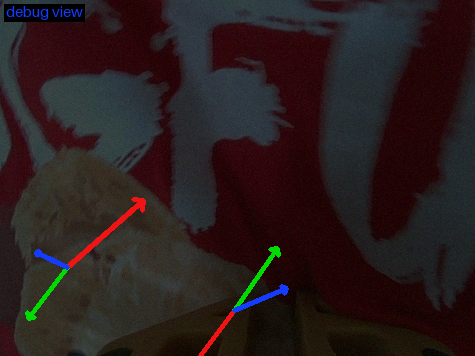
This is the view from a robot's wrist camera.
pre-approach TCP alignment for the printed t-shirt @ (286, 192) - Right 0.2cm, up 3.6cm
